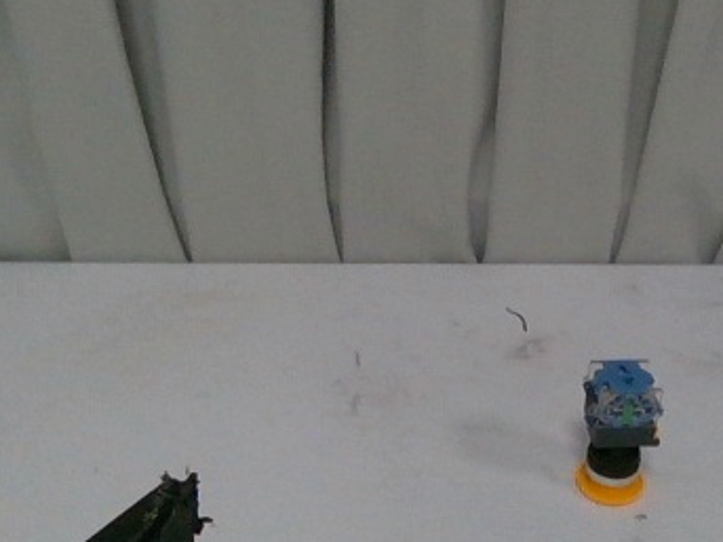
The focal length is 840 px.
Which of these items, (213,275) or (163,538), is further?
(213,275)

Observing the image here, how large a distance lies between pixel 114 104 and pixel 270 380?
0.752ft

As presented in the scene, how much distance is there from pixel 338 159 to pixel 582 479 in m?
0.31

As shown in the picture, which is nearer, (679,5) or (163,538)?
(163,538)

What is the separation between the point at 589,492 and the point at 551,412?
80 millimetres

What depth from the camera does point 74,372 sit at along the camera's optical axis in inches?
23.12

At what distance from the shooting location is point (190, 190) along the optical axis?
66.9 centimetres

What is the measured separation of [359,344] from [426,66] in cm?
20.2

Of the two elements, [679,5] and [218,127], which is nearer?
[679,5]

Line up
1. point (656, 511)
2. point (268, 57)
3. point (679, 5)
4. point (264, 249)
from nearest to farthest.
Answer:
point (656, 511) < point (679, 5) < point (268, 57) < point (264, 249)

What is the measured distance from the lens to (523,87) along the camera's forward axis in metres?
0.59

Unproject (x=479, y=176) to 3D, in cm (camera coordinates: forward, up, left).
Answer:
(64.8, 7.3, -9.2)

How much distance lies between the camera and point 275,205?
67.1 centimetres

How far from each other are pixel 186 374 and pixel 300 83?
0.22m

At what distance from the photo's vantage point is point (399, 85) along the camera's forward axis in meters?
0.61

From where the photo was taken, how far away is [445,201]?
660mm

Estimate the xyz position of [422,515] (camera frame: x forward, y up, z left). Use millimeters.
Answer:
(450, -133, -33)

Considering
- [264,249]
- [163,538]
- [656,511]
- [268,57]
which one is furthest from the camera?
[264,249]

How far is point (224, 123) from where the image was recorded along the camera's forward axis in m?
0.63

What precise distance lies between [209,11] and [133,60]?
2.82 inches

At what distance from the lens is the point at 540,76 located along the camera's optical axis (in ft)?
1.93

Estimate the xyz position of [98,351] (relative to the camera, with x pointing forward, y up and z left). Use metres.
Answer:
(0.609, -0.057, 0.183)

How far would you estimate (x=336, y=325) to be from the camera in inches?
24.56
